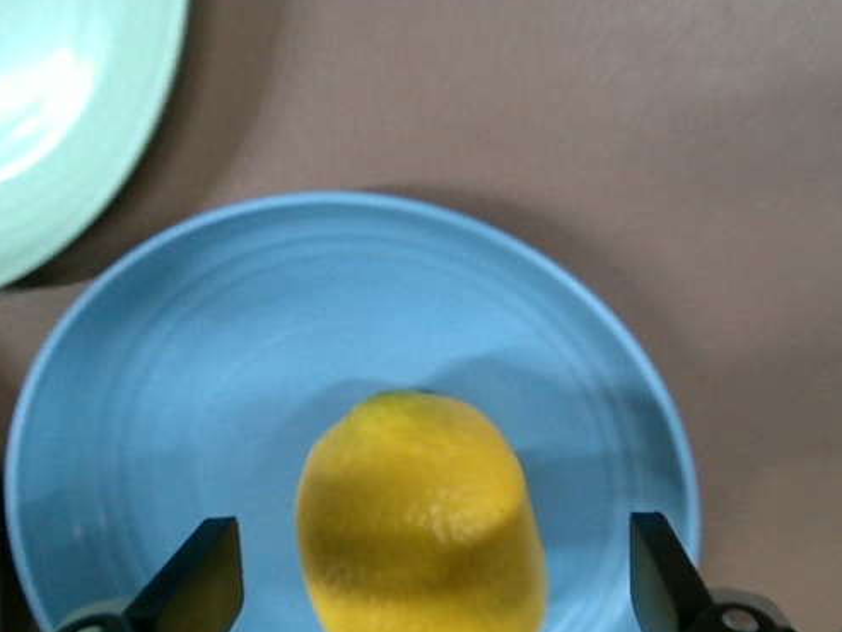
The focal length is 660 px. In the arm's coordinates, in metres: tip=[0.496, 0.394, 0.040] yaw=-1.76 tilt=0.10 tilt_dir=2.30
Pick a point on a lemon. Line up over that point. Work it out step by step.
Lemon: at (422, 542)
Where the gripper would land: (437, 523)
Error right in the picture ≈ -0.001 m
Error up in the picture ≈ 0.008 m (measured parallel to the ground, though from here the point appears below the landing spot)
Picture right, in the arm's axes = (cos(yaw), sin(yaw)) = (cos(-1.76), sin(-1.76)) = (-0.188, -0.982)
Picture up, in the arm's axes = (-sin(yaw), cos(yaw)) = (0.982, -0.188)
Move = error right × picture right + error up × picture up = -0.001 × (-0.188, -0.982) + 0.008 × (0.982, -0.188) = (0.008, -0.001) m
Target = tip + move = (0.496, 0.394) + (0.008, -0.001) = (0.504, 0.393) m
Length of the move = √(0.008² + (-0.001)²) = 0.008 m
Lined up before moving (within 0.02 m)? 0.008 < 0.02, so yes
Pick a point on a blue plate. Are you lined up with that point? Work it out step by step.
Blue plate: at (188, 402)
Where the gripper would land: (437, 523)
Error right in the picture ≈ -0.077 m
Error up in the picture ≈ 0.019 m
Picture right, in the arm's axes = (cos(yaw), sin(yaw)) = (cos(-1.76), sin(-1.76)) = (-0.188, -0.982)
Picture up, in the arm's axes = (-sin(yaw), cos(yaw)) = (0.982, -0.188)
Move = error right × picture right + error up × picture up = -0.077 × (-0.188, -0.982) + 0.019 × (0.982, -0.188) = (0.033, 0.072) m
Target = tip + move = (0.496, 0.394) + (0.033, 0.072) = (0.529, 0.466) m
Length of the move = √(0.033² + 0.072²) = 0.079 m
Lined up (within 0.02 m)? 0.079 ≥ 0.02, so no
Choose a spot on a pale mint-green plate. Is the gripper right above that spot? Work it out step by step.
Pale mint-green plate: at (33, 57)
Where the gripper would land: (437, 523)
Error right in the picture ≈ -0.110 m
Error up in the picture ≈ 0.117 m
Picture right, in the arm's axes = (cos(yaw), sin(yaw)) = (cos(-1.76), sin(-1.76)) = (-0.188, -0.982)
Picture up, in the arm's axes = (-sin(yaw), cos(yaw)) = (0.982, -0.188)
Move = error right × picture right + error up × picture up = -0.110 × (-0.188, -0.982) + 0.117 × (0.982, -0.188) = (0.136, 0.086) m
Target = tip + move = (0.496, 0.394) + (0.136, 0.086) = (0.632, 0.480) m
Length of the move = √(0.136² + 0.086²) = 0.161 m
Lined up (within 0.02 m)? 0.161 ≥ 0.02, so no
